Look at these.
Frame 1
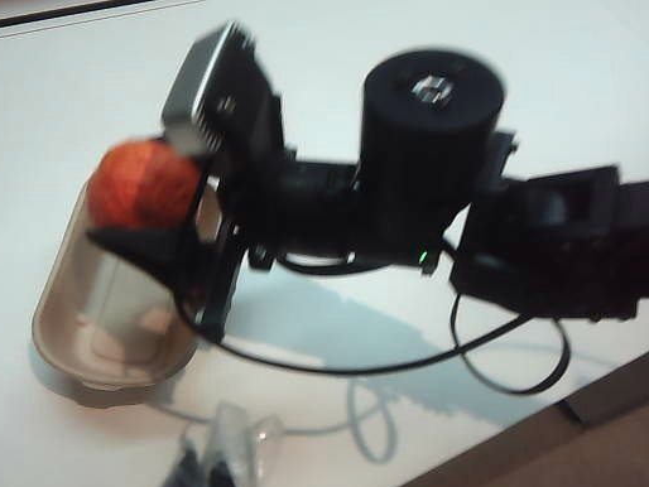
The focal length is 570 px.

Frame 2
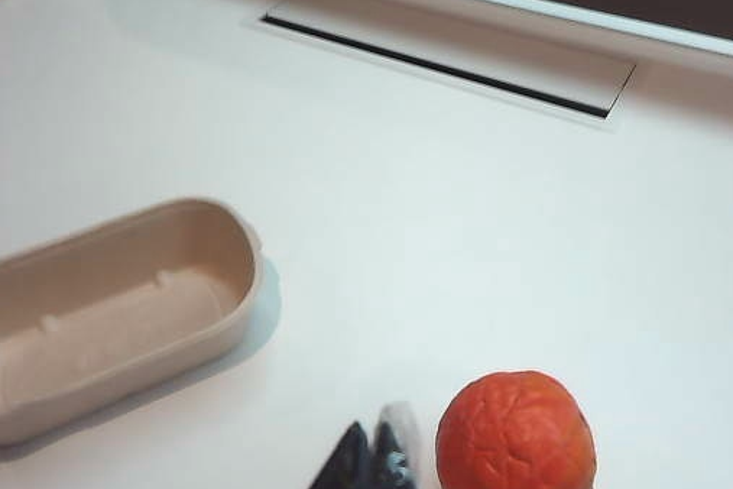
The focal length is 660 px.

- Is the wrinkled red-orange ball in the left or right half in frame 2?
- right
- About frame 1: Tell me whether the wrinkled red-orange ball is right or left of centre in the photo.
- left
